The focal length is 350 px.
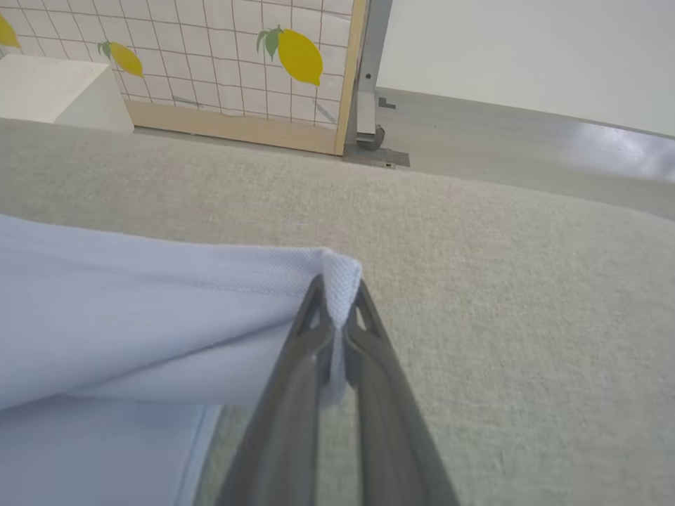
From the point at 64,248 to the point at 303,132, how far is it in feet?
2.079

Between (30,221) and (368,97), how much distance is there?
0.734 metres

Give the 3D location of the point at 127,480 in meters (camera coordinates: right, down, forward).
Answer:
(-0.068, 0.074, 0.108)

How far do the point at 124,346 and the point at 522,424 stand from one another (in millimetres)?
155

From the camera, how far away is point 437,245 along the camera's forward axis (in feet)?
0.623

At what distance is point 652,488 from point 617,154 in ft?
3.458

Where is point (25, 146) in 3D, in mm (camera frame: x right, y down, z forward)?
(-193, -66, 203)

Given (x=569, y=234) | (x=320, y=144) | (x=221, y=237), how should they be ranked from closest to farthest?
(x=221, y=237), (x=569, y=234), (x=320, y=144)

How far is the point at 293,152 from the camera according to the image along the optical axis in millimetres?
770

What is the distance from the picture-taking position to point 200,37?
23.27 inches

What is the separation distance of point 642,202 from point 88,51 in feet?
4.066

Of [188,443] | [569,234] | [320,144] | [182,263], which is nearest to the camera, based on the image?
[188,443]

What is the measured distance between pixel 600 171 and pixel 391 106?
0.548 m

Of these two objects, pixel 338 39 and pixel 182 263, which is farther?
pixel 338 39

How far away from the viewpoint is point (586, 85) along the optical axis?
762 millimetres

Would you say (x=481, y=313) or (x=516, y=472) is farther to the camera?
(x=481, y=313)

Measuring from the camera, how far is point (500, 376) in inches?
5.77

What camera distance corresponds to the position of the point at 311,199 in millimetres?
201

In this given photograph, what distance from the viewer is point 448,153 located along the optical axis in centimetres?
85.1

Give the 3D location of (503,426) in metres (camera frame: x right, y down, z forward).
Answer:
(0.063, 0.066, 0.133)

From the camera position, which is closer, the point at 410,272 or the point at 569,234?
the point at 410,272

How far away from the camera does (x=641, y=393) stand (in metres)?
0.151

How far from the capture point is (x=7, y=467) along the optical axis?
10.4 cm
